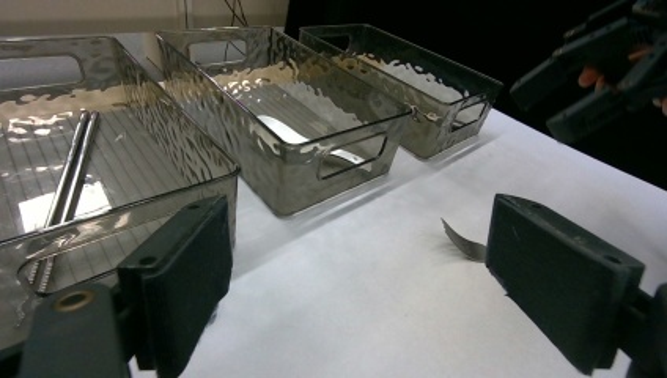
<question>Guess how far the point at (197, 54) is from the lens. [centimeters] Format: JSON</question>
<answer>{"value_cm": 42.8}</answer>
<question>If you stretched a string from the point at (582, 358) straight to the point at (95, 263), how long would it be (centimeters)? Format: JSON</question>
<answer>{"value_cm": 26.4}</answer>
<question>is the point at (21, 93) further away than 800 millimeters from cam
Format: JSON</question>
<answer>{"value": false}</answer>
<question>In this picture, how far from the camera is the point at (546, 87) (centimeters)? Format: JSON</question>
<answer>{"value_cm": 28.0}</answer>
